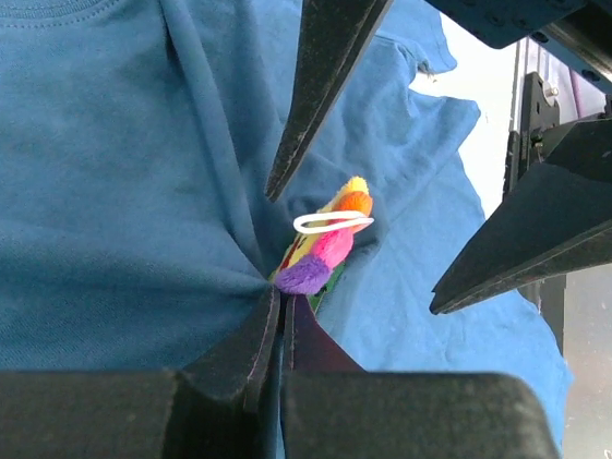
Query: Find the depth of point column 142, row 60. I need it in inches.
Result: Approximately 7 in.
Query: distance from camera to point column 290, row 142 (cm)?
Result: Depth: 12 cm.
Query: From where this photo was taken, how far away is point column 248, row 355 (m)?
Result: Depth: 0.09 m.
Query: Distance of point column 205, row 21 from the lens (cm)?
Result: Somewhere near 20 cm.
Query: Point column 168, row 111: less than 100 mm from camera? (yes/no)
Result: no
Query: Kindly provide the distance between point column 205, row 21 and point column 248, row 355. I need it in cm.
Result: Best guess: 17 cm.
